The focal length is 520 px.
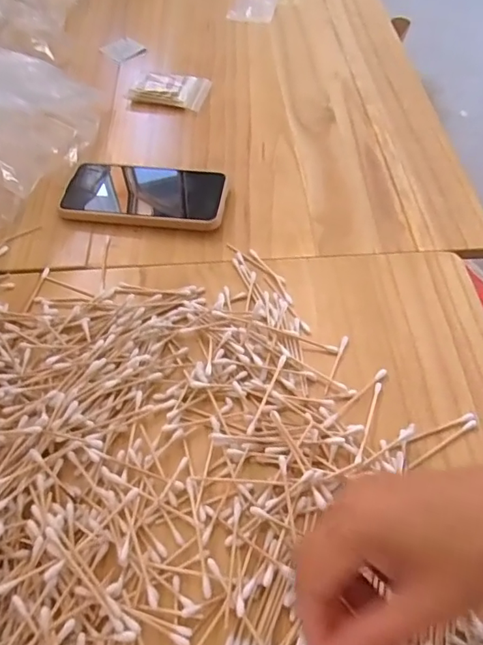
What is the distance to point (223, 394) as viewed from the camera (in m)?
0.400

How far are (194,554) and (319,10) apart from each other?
2.633ft

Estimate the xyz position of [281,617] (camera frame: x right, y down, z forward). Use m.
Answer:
(0.023, 0.171, 0.317)

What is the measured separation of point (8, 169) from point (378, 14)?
0.635 meters

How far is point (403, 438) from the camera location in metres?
0.372

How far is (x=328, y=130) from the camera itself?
1.990ft

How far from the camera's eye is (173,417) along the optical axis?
385 mm

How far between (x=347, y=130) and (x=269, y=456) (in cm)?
41.4

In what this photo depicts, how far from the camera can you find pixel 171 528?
1.143ft

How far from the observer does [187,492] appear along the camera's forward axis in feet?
1.173

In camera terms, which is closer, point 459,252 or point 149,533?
point 149,533

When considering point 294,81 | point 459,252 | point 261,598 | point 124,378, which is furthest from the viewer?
point 294,81

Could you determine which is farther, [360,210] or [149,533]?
[360,210]

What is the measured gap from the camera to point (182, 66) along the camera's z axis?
28.62 inches

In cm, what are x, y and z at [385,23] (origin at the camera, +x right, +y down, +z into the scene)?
(22.1, -46.1, 78.4)

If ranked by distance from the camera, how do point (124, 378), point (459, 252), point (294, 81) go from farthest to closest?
point (294, 81) → point (459, 252) → point (124, 378)

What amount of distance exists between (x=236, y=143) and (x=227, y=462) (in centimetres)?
37.2

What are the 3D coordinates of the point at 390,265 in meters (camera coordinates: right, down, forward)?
(0.136, -0.054, 0.482)

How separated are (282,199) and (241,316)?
0.546 feet

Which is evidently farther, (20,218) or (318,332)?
(20,218)

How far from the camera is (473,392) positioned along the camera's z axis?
1.327 ft

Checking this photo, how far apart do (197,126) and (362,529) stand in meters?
0.506

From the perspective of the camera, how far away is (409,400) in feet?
1.315
